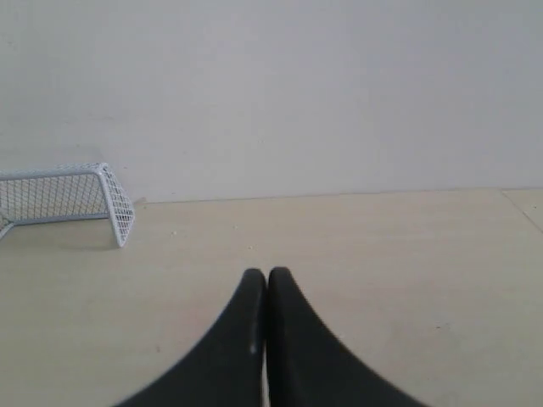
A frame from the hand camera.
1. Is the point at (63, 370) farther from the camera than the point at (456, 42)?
no
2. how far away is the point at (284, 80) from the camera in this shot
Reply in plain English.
Close to 58.3 centimeters.
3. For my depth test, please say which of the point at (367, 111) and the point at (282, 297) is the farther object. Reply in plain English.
Looks like the point at (367, 111).
